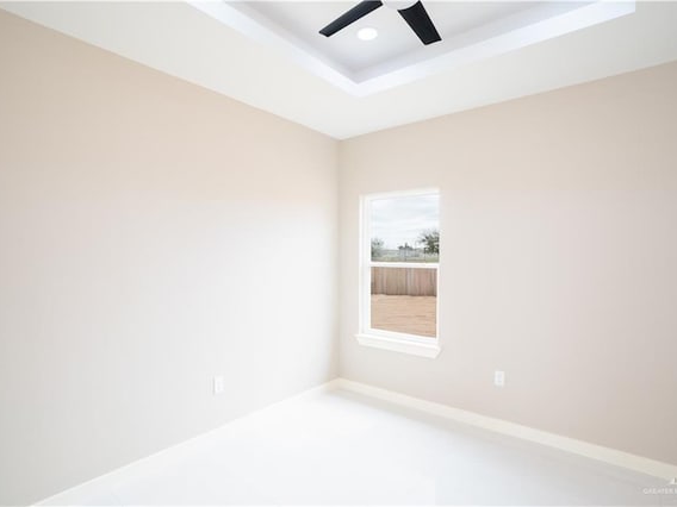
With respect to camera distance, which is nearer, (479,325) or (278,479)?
(278,479)

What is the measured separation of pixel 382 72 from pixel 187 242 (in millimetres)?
1928

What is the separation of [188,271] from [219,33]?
151 centimetres

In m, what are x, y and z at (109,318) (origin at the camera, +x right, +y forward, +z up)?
(-1.37, 2.22, -0.39)

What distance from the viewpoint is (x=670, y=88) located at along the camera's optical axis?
236 centimetres

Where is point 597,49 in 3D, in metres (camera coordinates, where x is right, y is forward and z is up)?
(1.49, 2.20, 1.18)

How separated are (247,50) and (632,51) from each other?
225 centimetres

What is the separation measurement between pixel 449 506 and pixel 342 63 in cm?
299

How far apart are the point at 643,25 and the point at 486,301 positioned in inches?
76.1

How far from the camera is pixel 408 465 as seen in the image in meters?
2.46

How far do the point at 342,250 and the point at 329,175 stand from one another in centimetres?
79

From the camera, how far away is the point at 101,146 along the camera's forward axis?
2.18 m

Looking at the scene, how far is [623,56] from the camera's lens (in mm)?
2282

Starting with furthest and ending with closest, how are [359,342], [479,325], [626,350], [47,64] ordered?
[359,342]
[479,325]
[626,350]
[47,64]

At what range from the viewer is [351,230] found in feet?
12.8

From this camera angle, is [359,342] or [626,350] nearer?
[626,350]

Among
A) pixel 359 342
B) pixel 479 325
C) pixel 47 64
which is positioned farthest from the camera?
pixel 359 342

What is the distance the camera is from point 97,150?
85.0 inches

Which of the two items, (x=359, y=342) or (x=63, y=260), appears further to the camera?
(x=359, y=342)

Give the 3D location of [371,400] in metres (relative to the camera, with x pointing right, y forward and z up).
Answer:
(0.31, 3.56, -1.39)

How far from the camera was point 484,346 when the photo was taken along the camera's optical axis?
9.99 feet

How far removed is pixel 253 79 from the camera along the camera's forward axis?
256 cm

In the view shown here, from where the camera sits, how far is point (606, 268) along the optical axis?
255 centimetres
